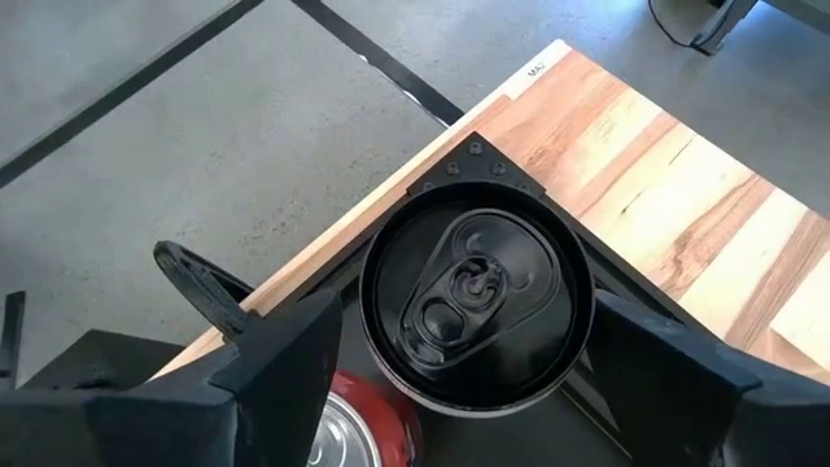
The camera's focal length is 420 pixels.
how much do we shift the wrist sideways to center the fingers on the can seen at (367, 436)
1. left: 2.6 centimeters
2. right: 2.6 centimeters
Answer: 1
